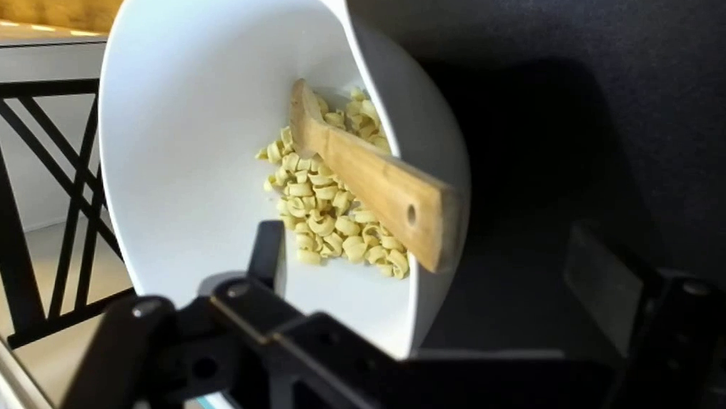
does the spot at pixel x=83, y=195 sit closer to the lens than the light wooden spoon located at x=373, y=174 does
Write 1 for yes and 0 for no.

0

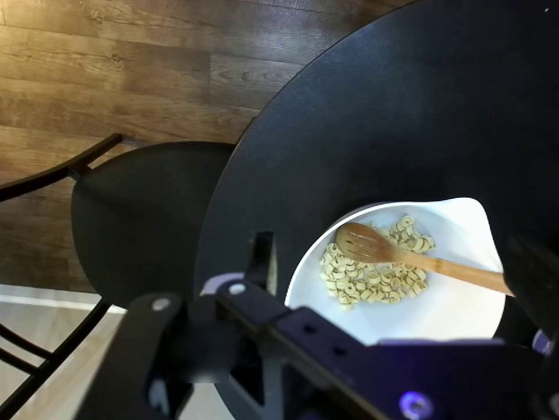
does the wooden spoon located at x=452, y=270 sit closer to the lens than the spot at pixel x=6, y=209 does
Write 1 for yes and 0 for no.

1

